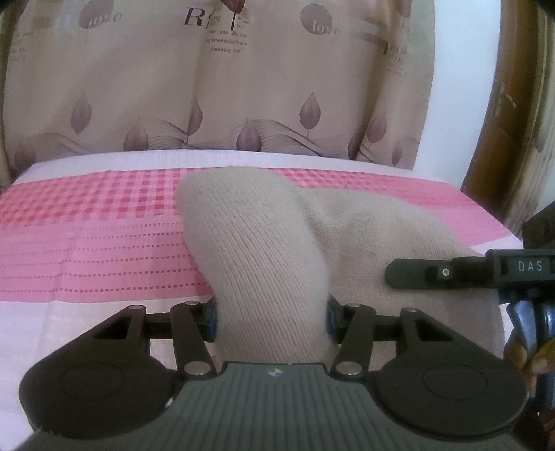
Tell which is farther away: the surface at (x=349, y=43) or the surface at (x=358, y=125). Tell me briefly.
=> The surface at (x=358, y=125), by depth.
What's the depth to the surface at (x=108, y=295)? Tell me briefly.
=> The camera is 18.4 centimetres from the surface at (x=108, y=295).
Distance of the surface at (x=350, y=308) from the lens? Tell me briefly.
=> 10.3 centimetres, roughly.
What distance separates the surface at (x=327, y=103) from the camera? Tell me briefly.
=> Depth: 54.1 centimetres.
